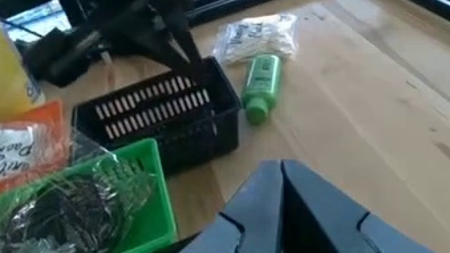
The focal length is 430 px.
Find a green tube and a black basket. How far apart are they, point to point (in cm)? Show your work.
Green tube: at (260, 92), depth ~ 43.7 cm
Black basket: at (166, 109), depth ~ 46.3 cm
Difference across the image ~ 10.2 cm
Depth difference = 46.3 - 43.7 = 2.6 cm
Total distance = sqrt(difference across the image**2 + depth difference**2) = sqrt(10.2**2 + 2.6**2) = 10.5 cm
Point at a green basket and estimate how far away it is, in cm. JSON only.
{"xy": [151, 217], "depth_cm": 33.9}
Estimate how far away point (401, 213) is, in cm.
30.9
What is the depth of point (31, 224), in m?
0.311
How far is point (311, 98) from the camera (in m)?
0.448
